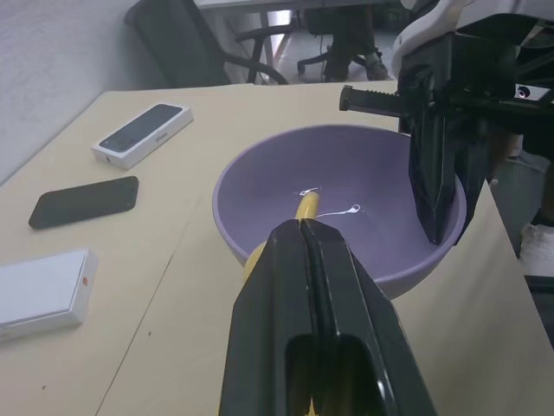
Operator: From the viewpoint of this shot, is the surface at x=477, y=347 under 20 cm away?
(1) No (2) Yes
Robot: 1
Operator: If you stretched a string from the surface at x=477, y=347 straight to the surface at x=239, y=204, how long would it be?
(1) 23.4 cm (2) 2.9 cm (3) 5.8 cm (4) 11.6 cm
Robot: 1
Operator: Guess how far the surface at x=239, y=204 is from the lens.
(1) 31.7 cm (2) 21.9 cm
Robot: 2
